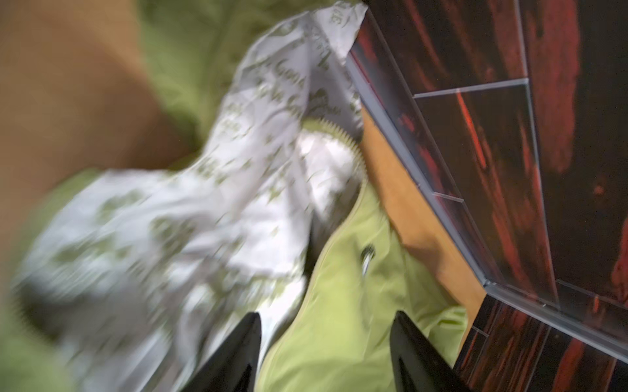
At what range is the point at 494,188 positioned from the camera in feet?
1.03

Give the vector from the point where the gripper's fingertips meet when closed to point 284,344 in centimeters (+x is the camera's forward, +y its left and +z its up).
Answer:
(12.2, 3.8, -8.1)

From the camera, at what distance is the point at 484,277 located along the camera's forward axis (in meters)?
0.69

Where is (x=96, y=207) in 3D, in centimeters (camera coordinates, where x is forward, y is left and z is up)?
(13.4, 13.9, -0.4)

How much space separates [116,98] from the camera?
15.6cm

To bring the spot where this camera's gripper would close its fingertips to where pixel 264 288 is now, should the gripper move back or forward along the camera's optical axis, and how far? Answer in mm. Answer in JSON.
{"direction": "forward", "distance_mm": 89}

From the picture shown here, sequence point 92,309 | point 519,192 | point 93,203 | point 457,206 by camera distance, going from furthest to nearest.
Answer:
point 457,206
point 519,192
point 92,309
point 93,203

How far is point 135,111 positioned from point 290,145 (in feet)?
0.38

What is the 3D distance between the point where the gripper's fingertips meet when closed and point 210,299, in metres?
0.12

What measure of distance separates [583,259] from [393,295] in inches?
11.13

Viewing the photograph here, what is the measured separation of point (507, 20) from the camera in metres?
0.16

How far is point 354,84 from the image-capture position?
279mm

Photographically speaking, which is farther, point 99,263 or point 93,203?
point 99,263

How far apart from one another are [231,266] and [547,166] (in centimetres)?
32.9

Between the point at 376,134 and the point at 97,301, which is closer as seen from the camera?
the point at 97,301

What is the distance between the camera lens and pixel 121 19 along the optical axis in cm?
15.0

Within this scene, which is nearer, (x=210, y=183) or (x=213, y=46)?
(x=213, y=46)

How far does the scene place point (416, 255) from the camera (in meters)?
0.42

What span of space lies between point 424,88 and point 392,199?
0.511 feet

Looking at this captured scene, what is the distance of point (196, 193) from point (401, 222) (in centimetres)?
30.7

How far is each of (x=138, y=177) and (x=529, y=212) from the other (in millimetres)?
444

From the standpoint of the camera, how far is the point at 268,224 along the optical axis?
183mm

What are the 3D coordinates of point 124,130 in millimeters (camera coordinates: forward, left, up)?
(162, 148, 48)

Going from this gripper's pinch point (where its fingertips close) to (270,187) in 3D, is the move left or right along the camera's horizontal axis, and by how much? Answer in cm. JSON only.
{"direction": "left", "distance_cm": 4.3}

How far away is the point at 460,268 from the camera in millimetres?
546

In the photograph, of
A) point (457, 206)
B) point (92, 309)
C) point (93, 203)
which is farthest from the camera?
point (457, 206)

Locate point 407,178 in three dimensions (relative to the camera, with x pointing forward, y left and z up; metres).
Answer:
(0.358, -0.135, 0.033)
